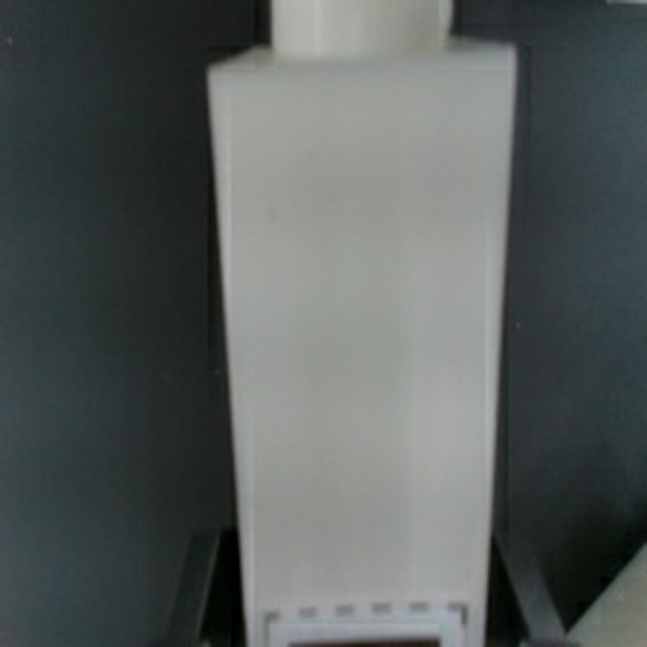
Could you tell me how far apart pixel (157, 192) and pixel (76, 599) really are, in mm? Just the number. 91
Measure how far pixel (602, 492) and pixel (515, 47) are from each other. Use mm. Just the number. 82
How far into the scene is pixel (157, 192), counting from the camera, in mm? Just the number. 128
